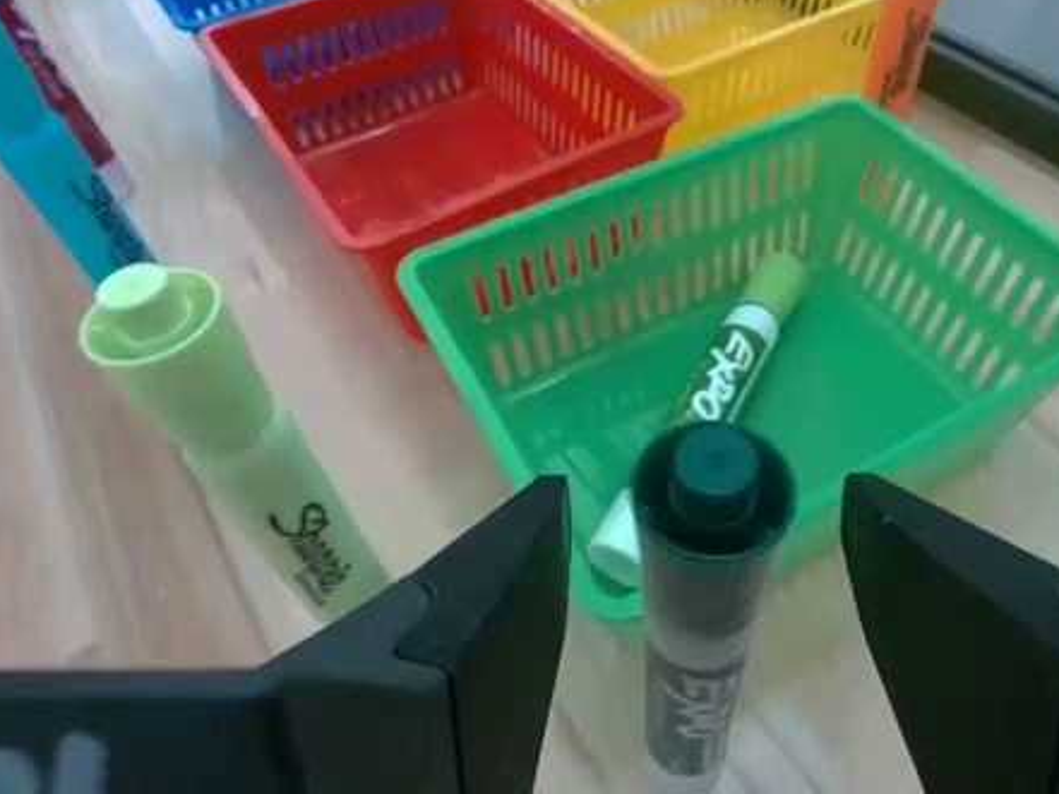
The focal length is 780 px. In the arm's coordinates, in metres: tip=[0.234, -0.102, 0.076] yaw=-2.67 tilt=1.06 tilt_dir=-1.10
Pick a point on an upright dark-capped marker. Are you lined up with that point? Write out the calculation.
Upright dark-capped marker: at (707, 591)
Spot straight below the gripper: (675, 707)
Gap right in the picture ≈ -0.002 m
Gap up in the picture ≈ -0.019 m (measured parallel to the ground, though from here the point appears above the landing spot)
Picture right, in the arm's axes = (cos(yaw), sin(yaw)) = (cos(-2.67), sin(-2.67)) = (-0.891, -0.454)
Picture up, in the arm's axes = (-sin(yaw), cos(yaw)) = (0.454, -0.891)
Move = gap right * picture right + gap up * picture up = -0.002 * (-0.891, -0.454) + (-0.019) * (0.454, -0.891) = (-0.007, 0.018) m
Target = tip + move = (0.234, -0.102) + (-0.007, 0.018) = (0.227, -0.084) m
Length of the move = sqrt((-0.007)^2 + 0.018^2) = 0.019 m
Lined up (within 0.02 m)? 0.019 < 0.02, so yes
